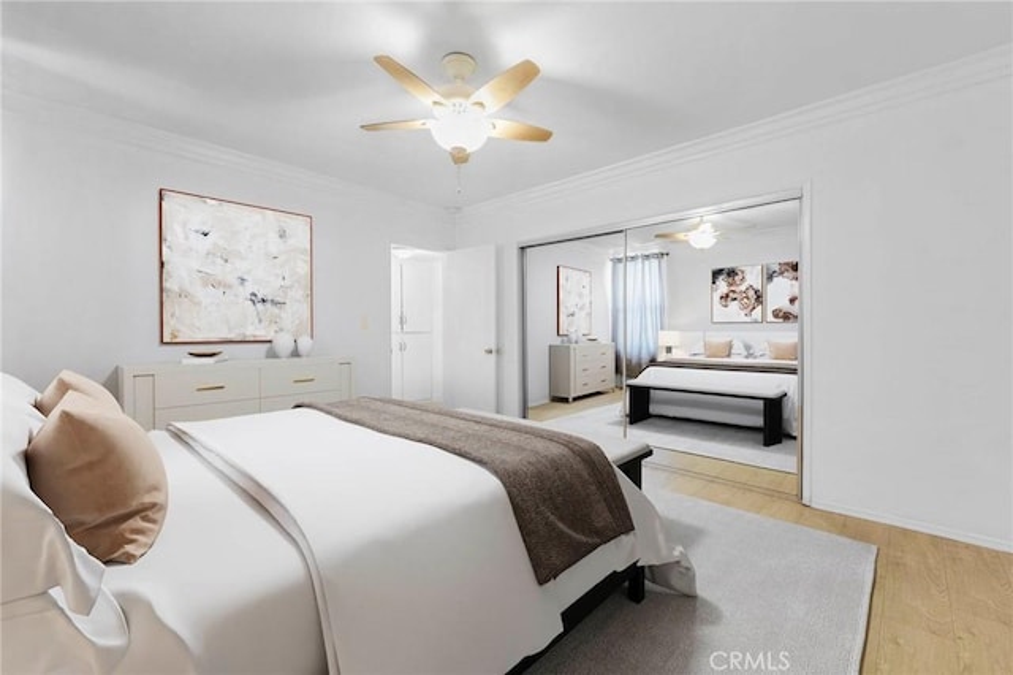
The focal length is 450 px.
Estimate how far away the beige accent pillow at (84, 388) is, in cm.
168.4
